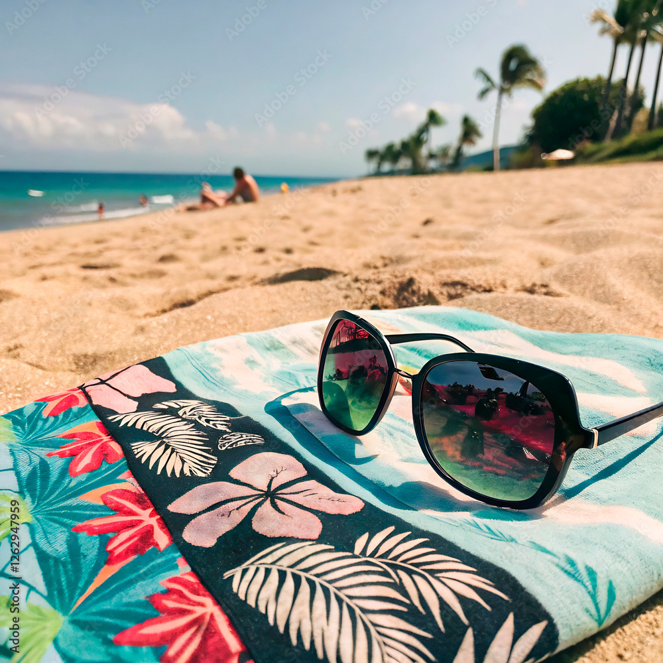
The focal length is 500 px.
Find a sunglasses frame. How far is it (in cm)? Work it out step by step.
Pixel: (516, 366)
Edge pixels: (323, 345), (593, 446)
Size in the image = sqrt((593 - 323)^2 + (446 - 345)^2) = 288 px
True size ≈ 11.5 cm
Depth = focal length * true size / size in the image = 500 * 11.5 / 288 = 20.0 cm
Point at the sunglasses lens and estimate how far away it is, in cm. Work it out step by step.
Pixel: (488, 429)
Edge pixels: (433, 368), (540, 486)
Size in the image = sqrt((540 - 433)^2 + (486 - 368)^2) = 159 px
True size ≈ 6.8 cm
Depth = focal length * true size / size in the image = 500 * 6.8 / 159 = 21.4 cm
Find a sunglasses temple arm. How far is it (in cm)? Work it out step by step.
Pixel: (425, 338)
Edge pixels: (384, 335), (473, 350)
Size in the image = sqrt((473 - 384)^2 + (350 - 335)^2) = 90 px
True size ≈ 5.3 cm
Depth = focal length * true size / size in the image = 500 * 5.3 / 90 = 29.4 cm
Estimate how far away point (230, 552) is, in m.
0.176
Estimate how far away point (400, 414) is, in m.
0.276
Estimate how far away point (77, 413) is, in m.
0.264
